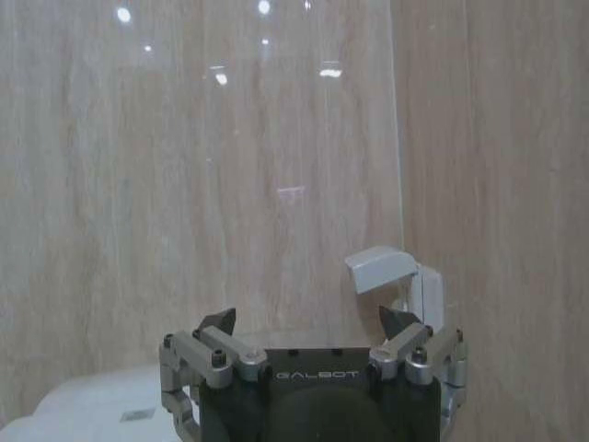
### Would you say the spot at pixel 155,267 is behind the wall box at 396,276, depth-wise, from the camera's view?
yes

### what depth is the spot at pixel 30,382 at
582 mm

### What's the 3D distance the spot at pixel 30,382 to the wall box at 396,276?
709 mm

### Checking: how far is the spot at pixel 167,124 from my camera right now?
581 mm

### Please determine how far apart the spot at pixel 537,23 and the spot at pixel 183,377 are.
409 mm

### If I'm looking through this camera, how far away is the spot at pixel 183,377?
153 mm

